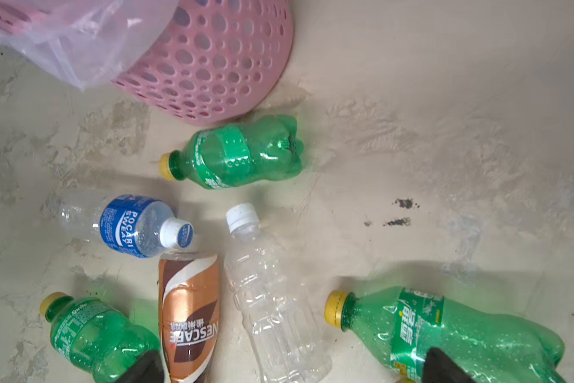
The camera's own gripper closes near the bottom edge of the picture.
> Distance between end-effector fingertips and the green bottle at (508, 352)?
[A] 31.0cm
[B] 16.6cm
B
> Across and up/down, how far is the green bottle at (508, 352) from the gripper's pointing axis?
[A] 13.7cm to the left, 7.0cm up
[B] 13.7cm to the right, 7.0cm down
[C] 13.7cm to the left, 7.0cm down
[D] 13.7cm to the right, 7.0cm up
B
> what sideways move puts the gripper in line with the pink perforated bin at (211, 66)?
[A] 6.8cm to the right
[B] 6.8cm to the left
B
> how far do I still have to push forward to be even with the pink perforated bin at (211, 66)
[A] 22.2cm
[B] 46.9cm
A
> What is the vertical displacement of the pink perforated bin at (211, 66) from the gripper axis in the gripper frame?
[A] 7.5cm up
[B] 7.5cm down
A
